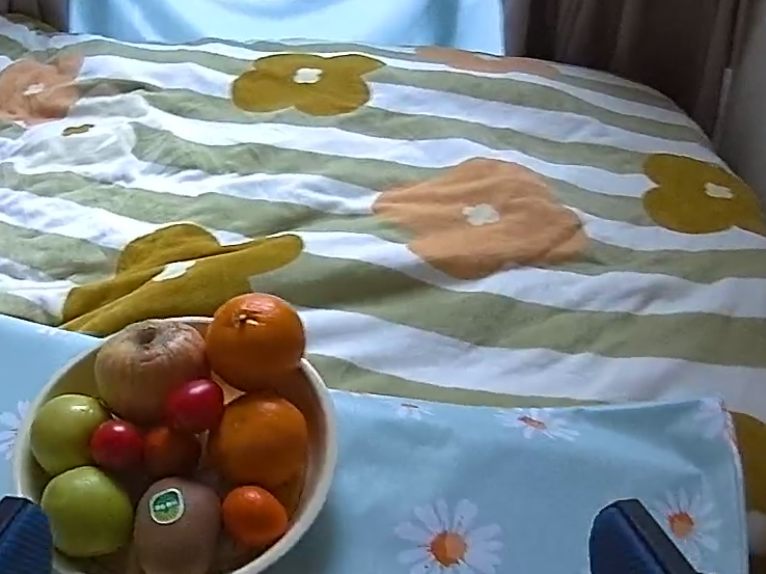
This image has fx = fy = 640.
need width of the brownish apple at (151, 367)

71 mm

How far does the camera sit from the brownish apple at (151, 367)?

359 mm

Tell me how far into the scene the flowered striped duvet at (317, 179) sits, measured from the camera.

918 mm

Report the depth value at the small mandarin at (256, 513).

326 mm

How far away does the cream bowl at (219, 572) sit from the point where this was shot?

327 mm

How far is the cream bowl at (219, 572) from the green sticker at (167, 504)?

47 mm

